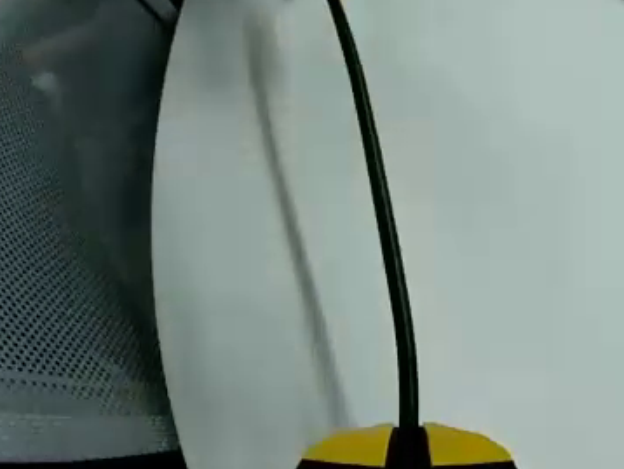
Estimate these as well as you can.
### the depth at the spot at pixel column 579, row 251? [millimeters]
199 millimeters

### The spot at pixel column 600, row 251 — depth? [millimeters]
198 millimeters

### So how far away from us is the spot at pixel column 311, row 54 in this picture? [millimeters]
294 millimeters

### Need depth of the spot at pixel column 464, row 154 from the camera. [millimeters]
238 millimeters

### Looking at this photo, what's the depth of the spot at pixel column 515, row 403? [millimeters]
157 millimeters

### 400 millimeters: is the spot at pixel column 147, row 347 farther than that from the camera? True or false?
false

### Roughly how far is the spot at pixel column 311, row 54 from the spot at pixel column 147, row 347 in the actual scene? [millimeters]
257 millimeters

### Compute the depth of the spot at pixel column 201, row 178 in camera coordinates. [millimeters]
229 millimeters

